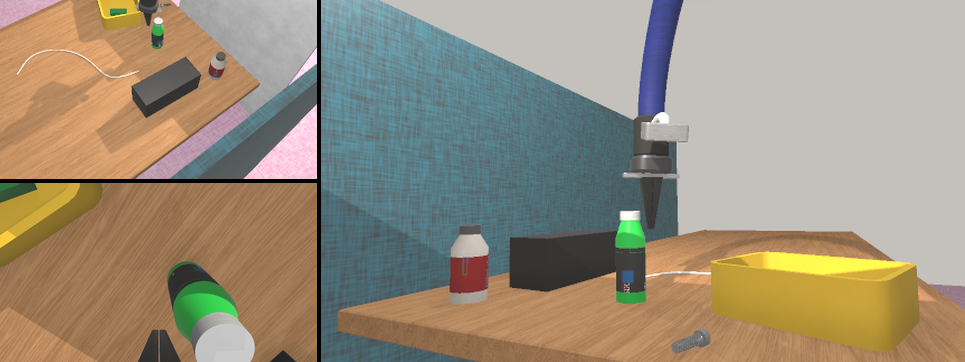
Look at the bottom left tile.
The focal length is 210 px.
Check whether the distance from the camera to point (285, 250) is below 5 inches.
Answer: No
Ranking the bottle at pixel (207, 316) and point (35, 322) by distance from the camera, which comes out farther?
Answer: Point (35, 322)
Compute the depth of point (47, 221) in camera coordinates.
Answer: Approximately 16.1 centimeters
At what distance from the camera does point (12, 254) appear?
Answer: Approximately 19.2 centimeters
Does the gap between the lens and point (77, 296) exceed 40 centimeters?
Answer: No
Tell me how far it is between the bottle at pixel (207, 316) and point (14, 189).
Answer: Approximately 19.1 centimeters
